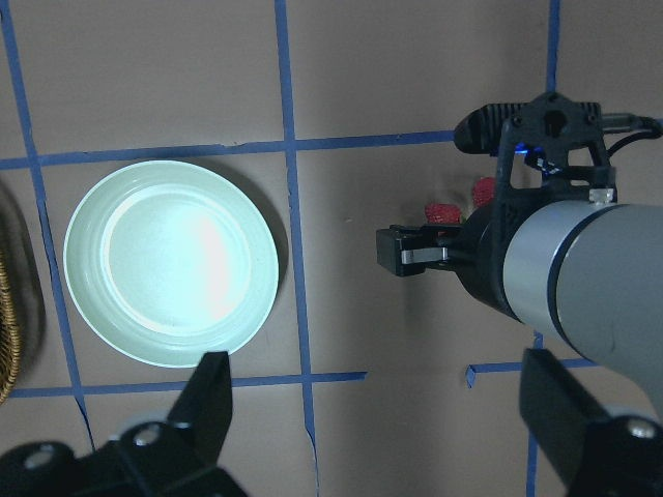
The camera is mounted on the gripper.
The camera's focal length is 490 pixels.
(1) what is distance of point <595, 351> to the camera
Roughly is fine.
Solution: 20 cm
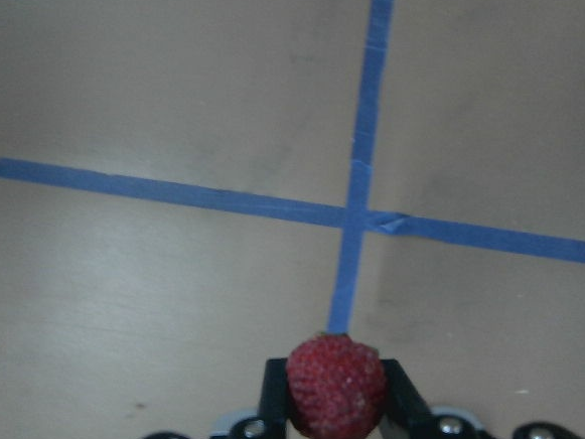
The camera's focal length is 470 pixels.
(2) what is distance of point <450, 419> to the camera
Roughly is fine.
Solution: 11 cm
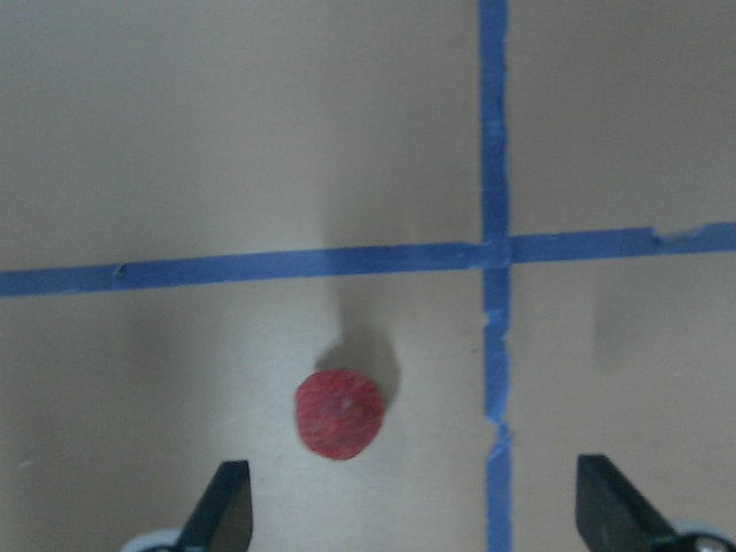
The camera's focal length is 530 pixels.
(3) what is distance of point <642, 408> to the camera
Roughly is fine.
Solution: 19 cm
